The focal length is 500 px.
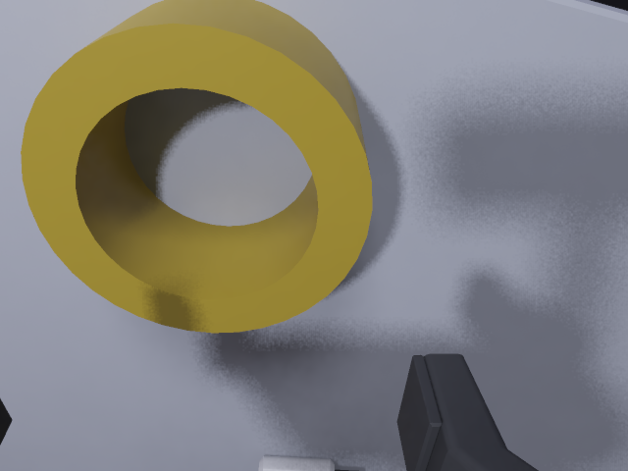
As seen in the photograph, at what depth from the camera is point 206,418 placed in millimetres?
293

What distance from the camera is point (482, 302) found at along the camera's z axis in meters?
0.24

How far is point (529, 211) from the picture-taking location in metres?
0.21

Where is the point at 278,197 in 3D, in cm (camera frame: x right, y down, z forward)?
(-1.5, -1.6, 20.9)

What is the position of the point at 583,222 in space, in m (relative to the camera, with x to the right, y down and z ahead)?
(0.110, -0.005, 0.216)

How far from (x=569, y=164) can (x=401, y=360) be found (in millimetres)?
123

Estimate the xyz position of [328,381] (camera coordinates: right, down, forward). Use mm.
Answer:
(7, 79, 273)

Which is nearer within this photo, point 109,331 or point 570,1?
point 570,1

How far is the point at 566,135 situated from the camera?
0.19 meters

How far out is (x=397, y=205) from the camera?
0.693ft

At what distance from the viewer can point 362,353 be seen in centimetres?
26.1

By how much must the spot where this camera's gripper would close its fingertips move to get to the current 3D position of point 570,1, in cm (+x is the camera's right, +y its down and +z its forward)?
(10.7, -10.8, 6.7)

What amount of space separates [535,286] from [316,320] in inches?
3.98

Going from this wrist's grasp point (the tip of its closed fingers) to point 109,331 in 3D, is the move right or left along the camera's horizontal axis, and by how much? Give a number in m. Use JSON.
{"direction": "left", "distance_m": 0.082}

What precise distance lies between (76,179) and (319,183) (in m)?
0.07

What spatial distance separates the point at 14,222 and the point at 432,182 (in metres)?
0.18

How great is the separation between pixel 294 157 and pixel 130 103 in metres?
0.07

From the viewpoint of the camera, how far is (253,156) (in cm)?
19.9

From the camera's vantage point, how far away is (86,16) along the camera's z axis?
16.9 centimetres

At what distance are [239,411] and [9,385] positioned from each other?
0.438 feet

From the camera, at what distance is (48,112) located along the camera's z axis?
0.454 ft
